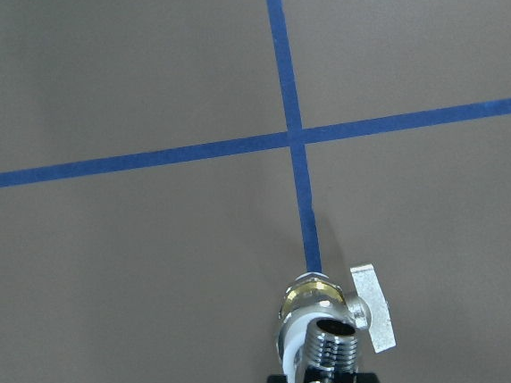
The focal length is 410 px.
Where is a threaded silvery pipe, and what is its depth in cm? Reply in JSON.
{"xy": [328, 360], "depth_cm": 15.0}
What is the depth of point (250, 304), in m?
0.28
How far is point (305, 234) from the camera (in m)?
0.28
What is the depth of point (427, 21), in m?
0.27
